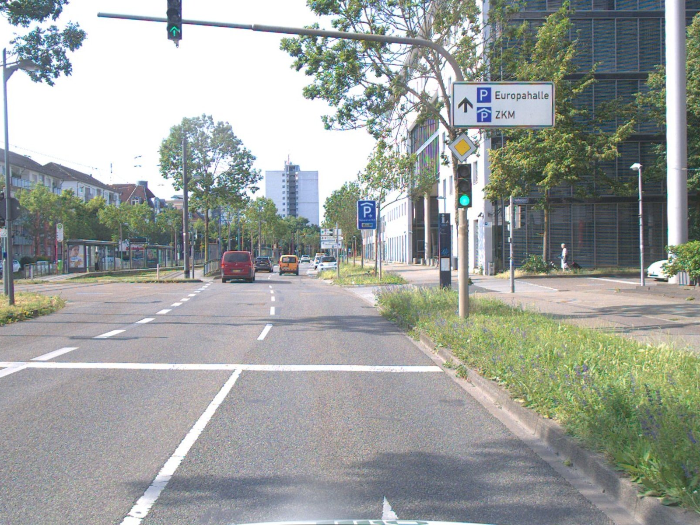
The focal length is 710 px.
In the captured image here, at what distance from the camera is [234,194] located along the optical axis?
178 ft

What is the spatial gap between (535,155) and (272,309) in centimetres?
2119

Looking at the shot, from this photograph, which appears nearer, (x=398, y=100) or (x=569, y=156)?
(x=398, y=100)

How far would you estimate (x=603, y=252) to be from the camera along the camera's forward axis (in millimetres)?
41552

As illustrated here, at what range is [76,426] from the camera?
641 cm

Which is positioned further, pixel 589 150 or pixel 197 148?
pixel 197 148

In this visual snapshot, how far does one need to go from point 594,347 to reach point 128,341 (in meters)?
8.01

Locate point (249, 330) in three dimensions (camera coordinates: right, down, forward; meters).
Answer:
(-2.11, 1.37, 14.81)

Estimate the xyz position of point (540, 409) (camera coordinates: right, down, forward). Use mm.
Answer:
(1773, 1300, 6618)

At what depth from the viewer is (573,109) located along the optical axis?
36.8m

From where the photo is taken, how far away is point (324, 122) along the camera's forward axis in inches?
671

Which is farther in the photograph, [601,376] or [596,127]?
[596,127]

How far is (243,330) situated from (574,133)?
25.5 metres

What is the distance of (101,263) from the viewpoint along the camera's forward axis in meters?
60.8

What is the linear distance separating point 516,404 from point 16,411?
4.95m

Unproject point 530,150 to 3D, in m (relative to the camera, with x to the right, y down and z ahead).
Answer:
(9.33, -5.53, 36.73)

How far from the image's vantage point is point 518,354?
29.0 ft

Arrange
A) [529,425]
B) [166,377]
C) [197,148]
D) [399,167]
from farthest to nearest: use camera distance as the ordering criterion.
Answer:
[197,148]
[399,167]
[166,377]
[529,425]

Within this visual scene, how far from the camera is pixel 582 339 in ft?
33.4

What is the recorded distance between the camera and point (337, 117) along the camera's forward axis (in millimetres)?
16522

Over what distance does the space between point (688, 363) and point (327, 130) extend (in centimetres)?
1137

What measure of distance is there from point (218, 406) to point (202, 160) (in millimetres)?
49130

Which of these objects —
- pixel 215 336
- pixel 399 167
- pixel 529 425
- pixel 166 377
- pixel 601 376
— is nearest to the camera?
pixel 529 425
